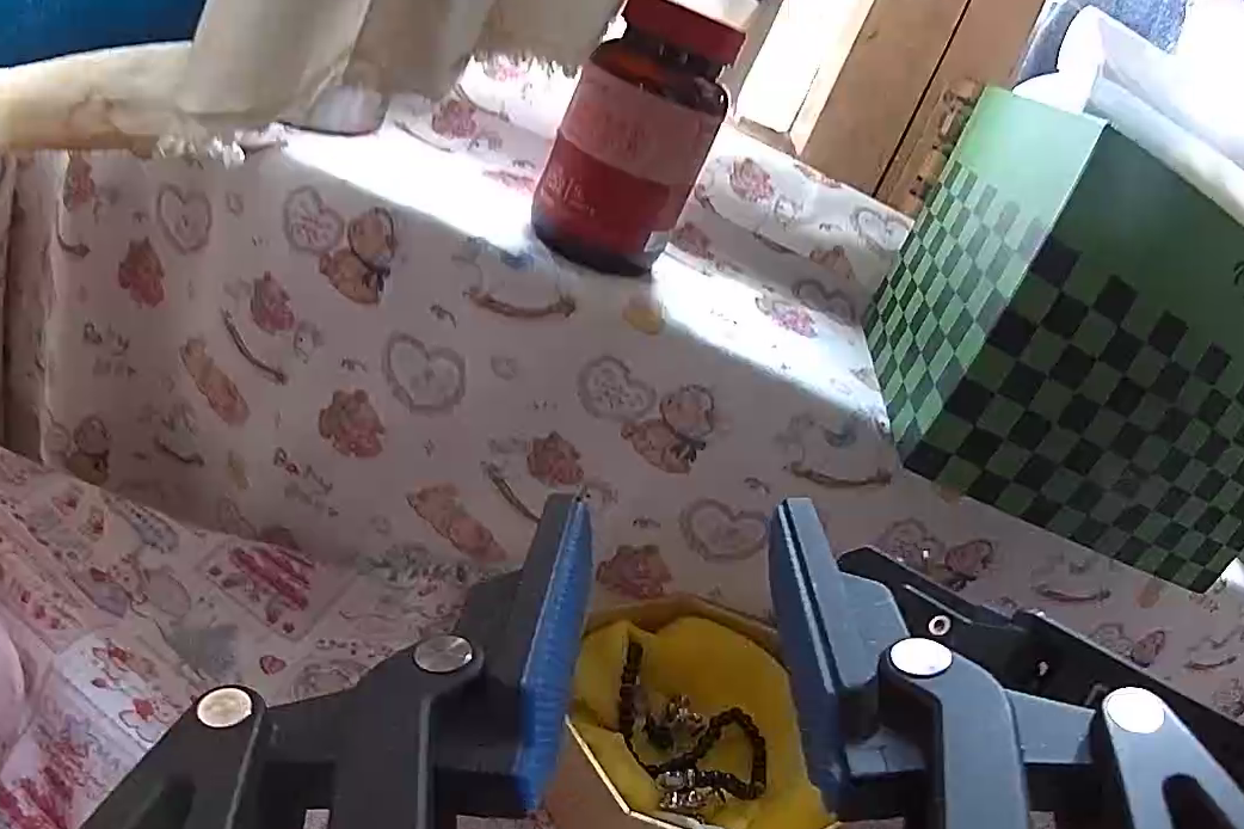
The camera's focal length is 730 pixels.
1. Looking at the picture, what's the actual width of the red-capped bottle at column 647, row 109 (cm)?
5 centimetres
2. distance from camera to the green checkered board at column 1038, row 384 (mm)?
220 millimetres, roughly.
